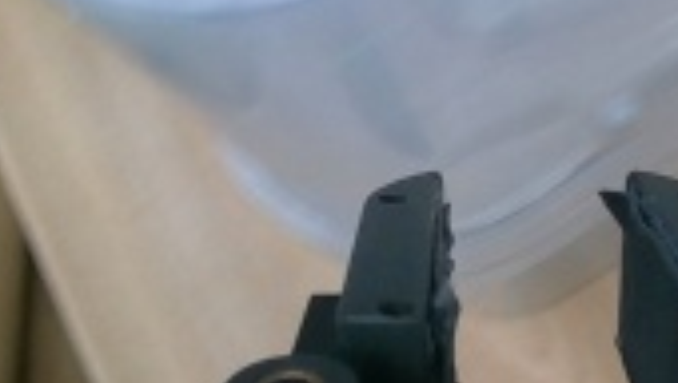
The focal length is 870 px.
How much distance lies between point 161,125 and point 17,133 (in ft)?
0.16

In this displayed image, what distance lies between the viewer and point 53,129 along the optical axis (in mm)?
292

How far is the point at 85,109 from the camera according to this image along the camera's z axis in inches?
11.45

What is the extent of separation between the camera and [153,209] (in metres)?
0.27

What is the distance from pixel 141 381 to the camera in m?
0.26

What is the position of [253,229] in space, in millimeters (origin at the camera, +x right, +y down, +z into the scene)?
(-24, 11, 261)

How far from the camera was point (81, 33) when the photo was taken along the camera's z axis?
30.0cm

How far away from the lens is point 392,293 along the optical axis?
0.265 feet

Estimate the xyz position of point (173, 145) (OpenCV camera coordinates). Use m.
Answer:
(-0.050, -0.014, 0.277)

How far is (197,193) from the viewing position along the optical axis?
27.0 centimetres

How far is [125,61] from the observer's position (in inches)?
11.39

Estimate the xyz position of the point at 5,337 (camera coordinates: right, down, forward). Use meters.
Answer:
(-0.105, 0.047, 0.297)

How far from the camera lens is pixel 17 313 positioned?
30.2 centimetres

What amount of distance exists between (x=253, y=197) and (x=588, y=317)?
104 millimetres
